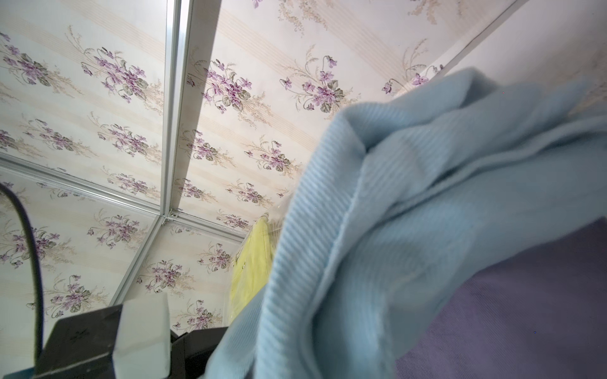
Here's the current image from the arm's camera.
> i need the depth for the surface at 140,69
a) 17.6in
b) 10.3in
a
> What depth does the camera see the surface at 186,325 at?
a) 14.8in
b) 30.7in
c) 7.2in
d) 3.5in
b
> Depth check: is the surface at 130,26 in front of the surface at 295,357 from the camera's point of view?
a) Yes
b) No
b
